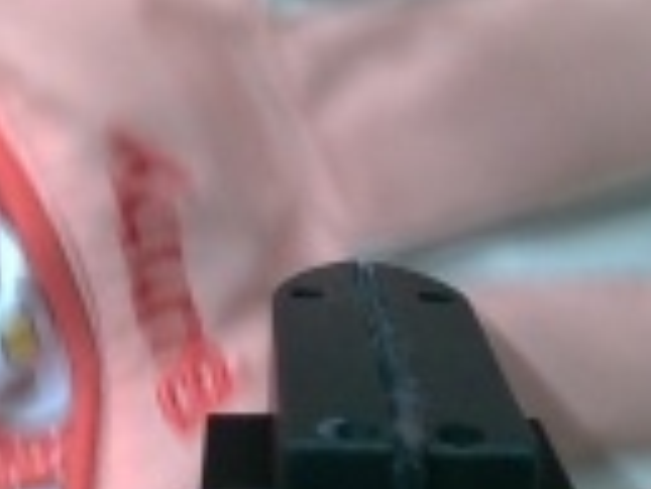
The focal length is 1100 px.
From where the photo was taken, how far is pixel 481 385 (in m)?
0.08

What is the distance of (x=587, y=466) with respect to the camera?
0.362ft

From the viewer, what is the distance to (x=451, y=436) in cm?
7.9

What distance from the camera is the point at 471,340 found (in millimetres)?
91

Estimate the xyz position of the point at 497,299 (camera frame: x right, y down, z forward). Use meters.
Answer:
(0.016, 0.005, 0.107)

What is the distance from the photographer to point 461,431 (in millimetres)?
79

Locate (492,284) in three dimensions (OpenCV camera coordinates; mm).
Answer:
(16, 4, 108)

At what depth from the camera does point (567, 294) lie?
0.345ft

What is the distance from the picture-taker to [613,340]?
10.6 centimetres

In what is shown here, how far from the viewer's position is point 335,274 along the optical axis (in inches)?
4.03

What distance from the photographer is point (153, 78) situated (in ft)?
0.37
